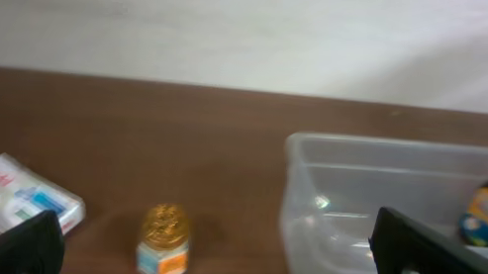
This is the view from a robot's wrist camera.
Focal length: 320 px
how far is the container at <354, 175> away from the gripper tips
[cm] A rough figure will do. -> Looks like 28 cm.
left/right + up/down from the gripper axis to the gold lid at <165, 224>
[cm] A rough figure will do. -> Move 4 cm left and 12 cm down.
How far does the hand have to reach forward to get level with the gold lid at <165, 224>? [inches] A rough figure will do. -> Around 5 in forward.
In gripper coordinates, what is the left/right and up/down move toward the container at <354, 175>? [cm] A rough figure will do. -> You'd move 14 cm right and 13 cm down.
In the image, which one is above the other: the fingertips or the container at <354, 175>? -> In the image, the container at <354, 175> is above the fingertips.
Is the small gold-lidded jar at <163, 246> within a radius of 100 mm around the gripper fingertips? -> no
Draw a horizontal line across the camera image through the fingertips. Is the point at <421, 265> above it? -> No.
